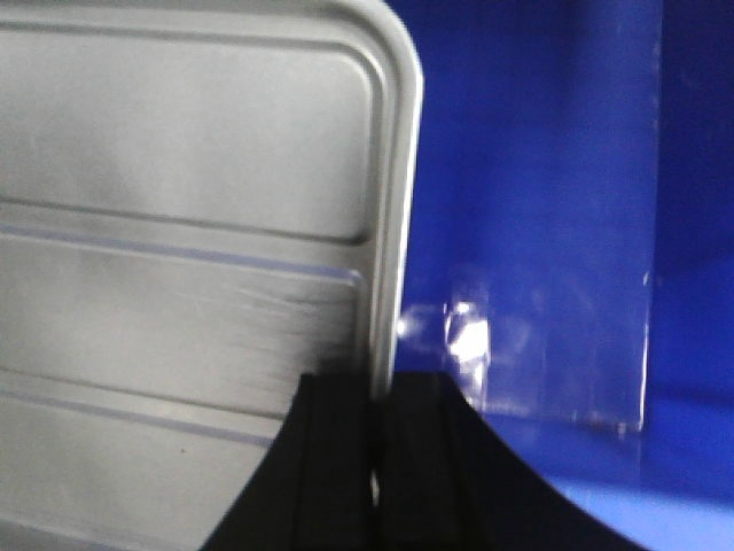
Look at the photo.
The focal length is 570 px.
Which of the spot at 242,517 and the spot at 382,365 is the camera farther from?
spot at 382,365
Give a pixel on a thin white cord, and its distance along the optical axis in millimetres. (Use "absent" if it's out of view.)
absent
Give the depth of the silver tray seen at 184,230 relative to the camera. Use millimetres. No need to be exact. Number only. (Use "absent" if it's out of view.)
123
